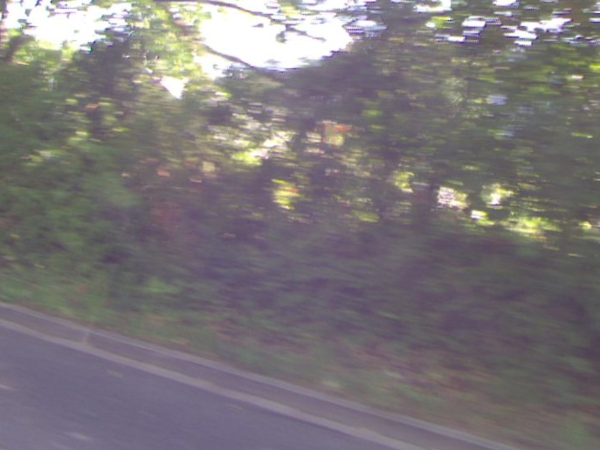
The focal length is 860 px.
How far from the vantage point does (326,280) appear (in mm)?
6704

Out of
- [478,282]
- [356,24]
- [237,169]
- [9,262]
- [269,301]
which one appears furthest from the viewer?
[9,262]

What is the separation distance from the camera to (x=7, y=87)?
27.8ft

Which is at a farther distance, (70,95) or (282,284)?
(70,95)

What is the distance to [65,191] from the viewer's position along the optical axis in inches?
302

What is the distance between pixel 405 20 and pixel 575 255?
84.7 inches

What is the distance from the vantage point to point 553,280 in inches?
230

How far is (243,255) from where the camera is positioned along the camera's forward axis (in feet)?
22.4

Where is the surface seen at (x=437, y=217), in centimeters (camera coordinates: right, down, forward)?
(116, -7, 736)

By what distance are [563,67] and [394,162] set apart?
1.37m

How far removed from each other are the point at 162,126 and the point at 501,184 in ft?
9.86

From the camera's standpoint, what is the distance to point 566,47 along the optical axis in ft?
21.7

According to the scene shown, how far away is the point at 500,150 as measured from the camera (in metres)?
5.74

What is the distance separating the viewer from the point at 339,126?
21.7 feet

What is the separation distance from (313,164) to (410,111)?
868mm

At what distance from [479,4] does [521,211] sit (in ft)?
4.90

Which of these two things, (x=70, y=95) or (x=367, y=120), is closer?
(x=367, y=120)

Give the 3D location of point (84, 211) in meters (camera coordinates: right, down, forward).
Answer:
(-1.91, -0.12, 7.58)

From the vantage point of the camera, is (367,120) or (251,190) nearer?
(367,120)

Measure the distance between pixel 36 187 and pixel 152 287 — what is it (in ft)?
6.39

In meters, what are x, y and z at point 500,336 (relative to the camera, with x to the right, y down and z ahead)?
(1.38, 0.74, 6.07)

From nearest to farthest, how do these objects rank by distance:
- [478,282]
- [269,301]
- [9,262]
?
[478,282]
[269,301]
[9,262]

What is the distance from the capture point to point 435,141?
20.1 feet
